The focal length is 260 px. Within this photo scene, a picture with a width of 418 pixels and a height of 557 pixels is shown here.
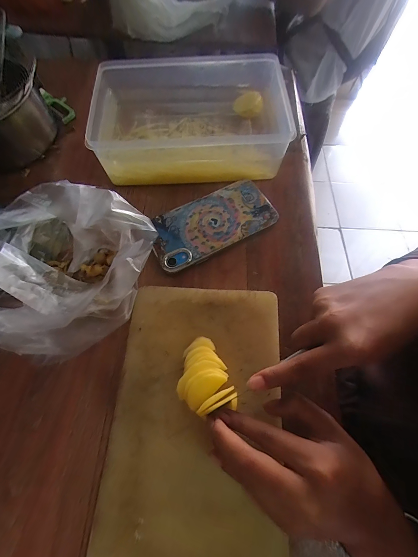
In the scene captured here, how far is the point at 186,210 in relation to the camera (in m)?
0.309

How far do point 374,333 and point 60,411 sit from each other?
267 millimetres

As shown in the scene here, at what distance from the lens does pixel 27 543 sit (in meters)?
0.193

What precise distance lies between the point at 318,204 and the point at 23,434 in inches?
56.13

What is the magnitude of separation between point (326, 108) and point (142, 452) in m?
1.230

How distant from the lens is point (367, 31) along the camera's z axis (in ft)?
2.620

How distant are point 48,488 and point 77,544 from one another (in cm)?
4.6

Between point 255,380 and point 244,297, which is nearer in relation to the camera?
point 255,380

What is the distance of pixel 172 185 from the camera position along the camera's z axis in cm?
33.4

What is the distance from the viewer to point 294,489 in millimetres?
156

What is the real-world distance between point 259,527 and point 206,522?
0.129ft

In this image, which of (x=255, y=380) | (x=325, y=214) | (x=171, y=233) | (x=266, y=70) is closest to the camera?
(x=255, y=380)

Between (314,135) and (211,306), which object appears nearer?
(211,306)

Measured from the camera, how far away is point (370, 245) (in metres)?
1.336

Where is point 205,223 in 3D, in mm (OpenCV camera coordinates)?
(-4, -64, 302)

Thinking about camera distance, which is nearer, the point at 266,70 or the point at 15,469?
the point at 15,469

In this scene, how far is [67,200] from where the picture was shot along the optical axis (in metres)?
0.231

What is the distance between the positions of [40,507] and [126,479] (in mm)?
68

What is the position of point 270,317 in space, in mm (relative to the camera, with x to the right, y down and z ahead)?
(61, 39, 257)

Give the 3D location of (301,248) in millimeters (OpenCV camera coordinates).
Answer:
(109, -35, 301)

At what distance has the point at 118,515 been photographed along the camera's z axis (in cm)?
19.7

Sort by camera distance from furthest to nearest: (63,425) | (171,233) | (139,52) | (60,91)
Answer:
(139,52), (60,91), (171,233), (63,425)

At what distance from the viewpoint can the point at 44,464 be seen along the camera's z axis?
0.215m
